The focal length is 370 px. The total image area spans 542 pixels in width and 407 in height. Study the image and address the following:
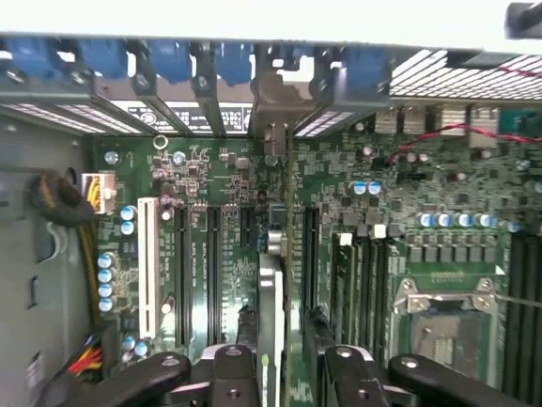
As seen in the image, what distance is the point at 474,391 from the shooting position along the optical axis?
0.087m

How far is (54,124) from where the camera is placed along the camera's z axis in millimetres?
178

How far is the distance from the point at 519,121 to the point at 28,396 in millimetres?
321

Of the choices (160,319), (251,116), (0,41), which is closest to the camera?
(0,41)

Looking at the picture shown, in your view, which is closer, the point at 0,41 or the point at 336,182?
the point at 0,41

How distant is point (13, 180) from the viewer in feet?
0.517

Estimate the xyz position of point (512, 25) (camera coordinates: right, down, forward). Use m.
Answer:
(0.059, -0.043, 0.091)

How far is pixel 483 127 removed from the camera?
21.7 centimetres

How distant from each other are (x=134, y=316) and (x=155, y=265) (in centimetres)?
3.7

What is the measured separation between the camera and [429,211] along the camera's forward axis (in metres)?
0.248

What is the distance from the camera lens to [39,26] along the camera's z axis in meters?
0.081

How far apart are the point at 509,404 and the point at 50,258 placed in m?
0.199

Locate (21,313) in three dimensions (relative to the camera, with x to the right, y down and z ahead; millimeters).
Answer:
(-114, 50, 164)

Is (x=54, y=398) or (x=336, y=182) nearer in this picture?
(x=54, y=398)

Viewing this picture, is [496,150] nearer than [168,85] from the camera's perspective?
No

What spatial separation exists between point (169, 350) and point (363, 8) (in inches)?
8.77

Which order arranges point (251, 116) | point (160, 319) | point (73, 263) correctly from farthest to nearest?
point (160, 319)
point (73, 263)
point (251, 116)

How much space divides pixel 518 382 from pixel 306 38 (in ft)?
0.951

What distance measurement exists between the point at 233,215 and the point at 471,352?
0.189 meters

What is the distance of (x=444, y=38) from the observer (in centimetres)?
8.9

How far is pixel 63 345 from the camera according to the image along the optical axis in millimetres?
200

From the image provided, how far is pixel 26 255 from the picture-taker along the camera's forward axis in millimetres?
168

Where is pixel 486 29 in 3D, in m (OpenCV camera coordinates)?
(0.052, -0.042, 0.090)
